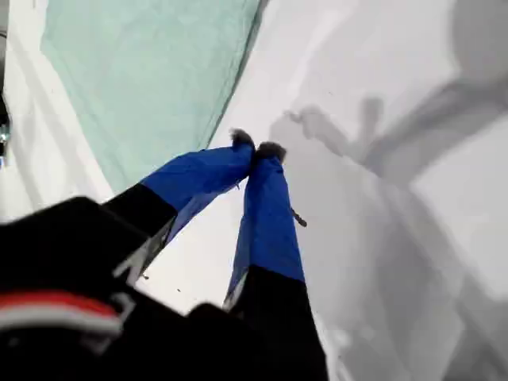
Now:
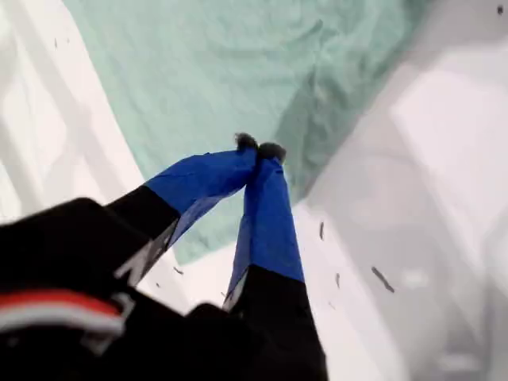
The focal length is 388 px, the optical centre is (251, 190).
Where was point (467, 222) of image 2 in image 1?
[327, 114]
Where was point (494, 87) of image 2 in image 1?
out of view
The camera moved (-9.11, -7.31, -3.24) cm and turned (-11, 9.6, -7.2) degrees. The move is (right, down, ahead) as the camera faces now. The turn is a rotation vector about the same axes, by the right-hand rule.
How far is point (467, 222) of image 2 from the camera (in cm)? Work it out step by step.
In image 1: (327, 114)
Lens distortion: small
Corrected for the turn = (327, 114) rotated by (11, -9.6, 7.2) degrees = (277, 42)
Parallax in x = 277 - 467 = -190 px
Pixels from centre = 277 - 251 = 26 px
Depth = (focal length × move right - pixels from centre × move ahead) / parallax = (388 × (-9.11) - 26 × (-3.24)) / (-190) = (-3534.68 - (-84.24)) / (-190) = -3450.44 / (-190) = 18.2 cm
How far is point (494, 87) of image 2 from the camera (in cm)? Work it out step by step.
In image 1: out of view, so can't triangulate
Depth ≈ 16.6 cm
